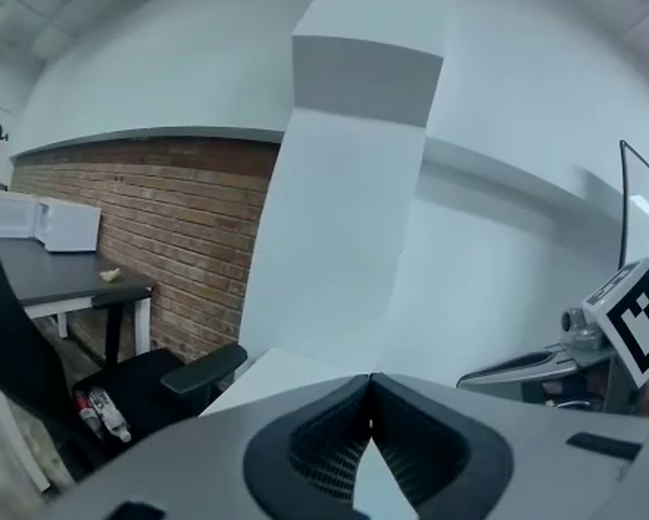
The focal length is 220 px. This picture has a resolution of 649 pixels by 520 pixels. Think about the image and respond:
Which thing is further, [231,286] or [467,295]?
[231,286]

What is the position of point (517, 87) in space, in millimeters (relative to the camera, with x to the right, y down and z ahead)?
(666, -651, 503)

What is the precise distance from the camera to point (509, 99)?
511 millimetres

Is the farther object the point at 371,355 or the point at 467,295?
the point at 467,295

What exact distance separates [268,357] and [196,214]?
704mm

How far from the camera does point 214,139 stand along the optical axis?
89.7cm

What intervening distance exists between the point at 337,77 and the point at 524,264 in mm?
905

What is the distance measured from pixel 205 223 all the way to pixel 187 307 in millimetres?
376

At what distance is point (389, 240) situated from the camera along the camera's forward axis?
57.0 cm

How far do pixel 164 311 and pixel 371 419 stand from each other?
1.184 meters

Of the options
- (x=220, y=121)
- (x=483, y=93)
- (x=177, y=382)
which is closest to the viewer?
(x=177, y=382)

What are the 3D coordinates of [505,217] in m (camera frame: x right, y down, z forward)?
(0.665, -0.169, 0.654)

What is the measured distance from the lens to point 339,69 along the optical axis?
1.671 feet

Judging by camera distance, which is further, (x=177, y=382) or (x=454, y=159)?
(x=454, y=159)

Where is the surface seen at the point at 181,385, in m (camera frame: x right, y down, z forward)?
(-0.319, 0.264, 0.415)

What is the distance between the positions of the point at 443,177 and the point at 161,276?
128.2 centimetres

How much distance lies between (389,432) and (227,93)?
106.2cm

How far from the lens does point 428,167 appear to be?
715mm

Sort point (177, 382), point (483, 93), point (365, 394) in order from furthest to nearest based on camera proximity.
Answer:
point (483, 93) → point (177, 382) → point (365, 394)

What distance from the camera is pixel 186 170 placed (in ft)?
3.055

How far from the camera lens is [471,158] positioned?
58.5cm

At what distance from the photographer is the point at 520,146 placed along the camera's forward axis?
0.508m

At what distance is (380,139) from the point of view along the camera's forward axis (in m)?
0.575
